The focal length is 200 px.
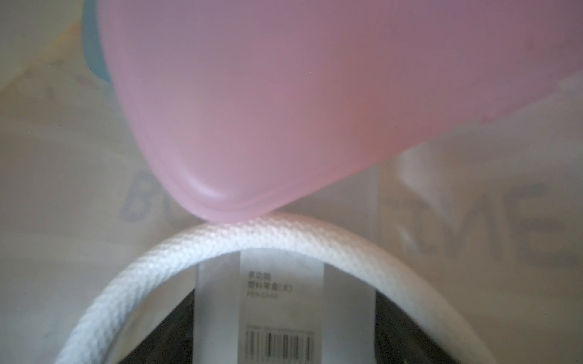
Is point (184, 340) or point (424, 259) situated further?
point (424, 259)

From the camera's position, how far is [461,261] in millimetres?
106

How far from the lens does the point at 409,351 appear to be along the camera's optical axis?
64 millimetres

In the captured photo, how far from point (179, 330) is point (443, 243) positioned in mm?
128

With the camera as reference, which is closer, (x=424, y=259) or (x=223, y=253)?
(x=223, y=253)

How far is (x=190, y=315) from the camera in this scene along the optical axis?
7.8 cm

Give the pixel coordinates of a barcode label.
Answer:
(281, 302)

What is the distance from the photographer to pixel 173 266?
3.00 inches

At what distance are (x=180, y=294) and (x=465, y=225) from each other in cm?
15.3

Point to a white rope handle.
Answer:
(283, 236)

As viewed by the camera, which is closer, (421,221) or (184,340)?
(184,340)

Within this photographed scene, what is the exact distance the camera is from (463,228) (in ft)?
0.355

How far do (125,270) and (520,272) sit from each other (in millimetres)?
180

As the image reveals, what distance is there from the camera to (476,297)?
0.103 metres

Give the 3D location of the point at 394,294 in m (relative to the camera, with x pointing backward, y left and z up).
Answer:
(-0.068, -0.036, -0.036)

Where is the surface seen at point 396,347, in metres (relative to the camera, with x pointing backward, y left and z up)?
(-0.070, -0.038, -0.053)

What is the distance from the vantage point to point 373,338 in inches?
2.86

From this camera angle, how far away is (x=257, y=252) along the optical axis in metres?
0.077

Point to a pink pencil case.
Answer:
[268, 94]

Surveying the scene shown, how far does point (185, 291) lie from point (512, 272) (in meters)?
0.165
